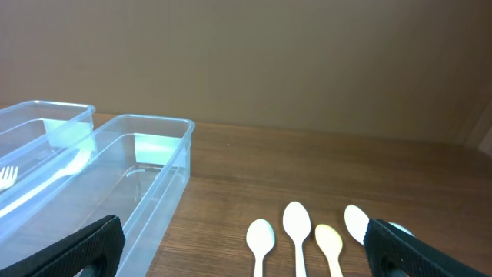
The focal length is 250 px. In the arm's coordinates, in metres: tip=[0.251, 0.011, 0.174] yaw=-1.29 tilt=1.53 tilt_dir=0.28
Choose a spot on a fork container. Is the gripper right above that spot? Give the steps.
Fork container: at (127, 184)
Going straight down, the gripper lands: below the image
Gap right in the image ~ -0.176 m
Gap up in the image ~ 0.252 m
Image right, in the arm's axes = (cos(yaw), sin(yaw)) = (cos(-1.29), sin(-1.29)) = (0.277, -0.961)
Image up, in the arm's axes = (-sin(yaw), cos(yaw)) = (0.961, 0.277)
Move = gap right * image right + gap up * image up = -0.176 * (0.277, -0.961) + 0.252 * (0.961, 0.277) = (0.193, 0.239) m
Target = tip + move = (0.251, 0.011) + (0.193, 0.239) = (0.444, 0.250) m
Distance to move = sqrt(0.193**2 + 0.239**2) = 0.307 m
Lined up (within 0.02 m)? 0.307 >= 0.02, so no
